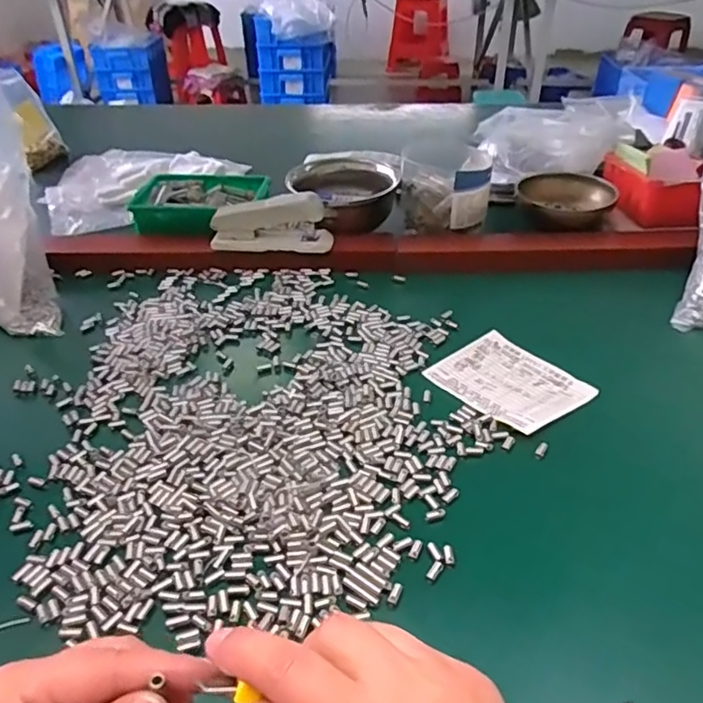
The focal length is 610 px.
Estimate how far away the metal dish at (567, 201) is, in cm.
69.4
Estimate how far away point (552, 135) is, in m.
0.715
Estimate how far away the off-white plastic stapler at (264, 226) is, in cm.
63.2
